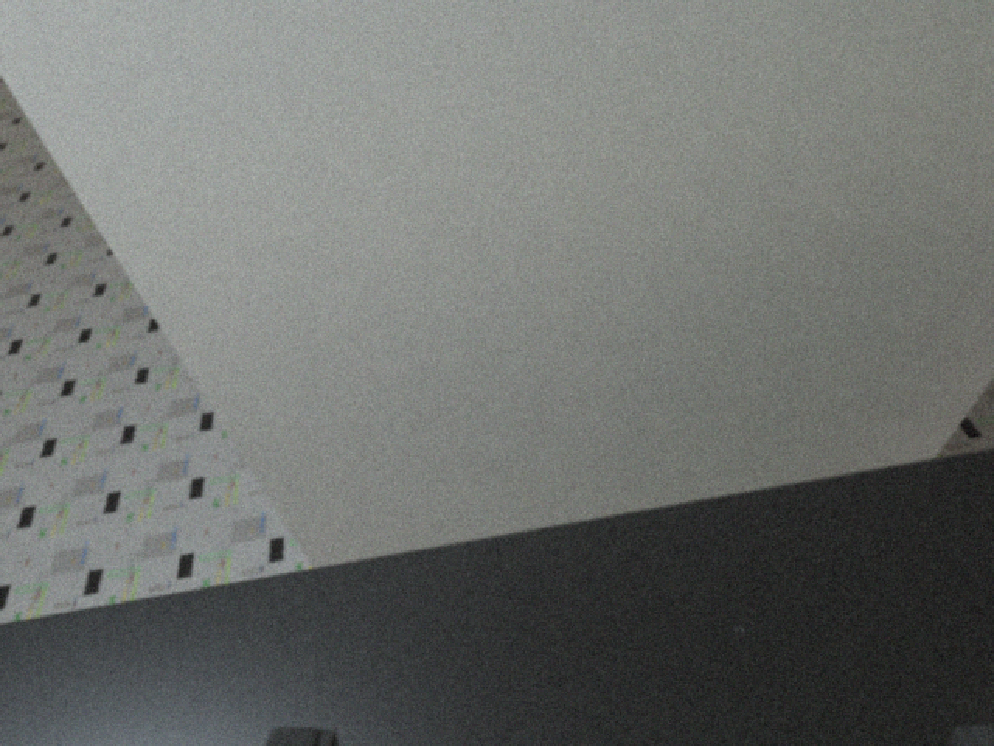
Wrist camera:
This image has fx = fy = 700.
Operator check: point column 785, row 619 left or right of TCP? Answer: Right.
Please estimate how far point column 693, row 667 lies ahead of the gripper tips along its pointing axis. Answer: 0.101 metres.
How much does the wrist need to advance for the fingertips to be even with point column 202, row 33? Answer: 0.365 metres.
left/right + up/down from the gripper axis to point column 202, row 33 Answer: Left: 0.205 metres and up: 0.142 metres.
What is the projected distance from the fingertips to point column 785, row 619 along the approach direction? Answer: 0.114 metres.
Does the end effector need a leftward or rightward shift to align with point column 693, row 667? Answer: Right.
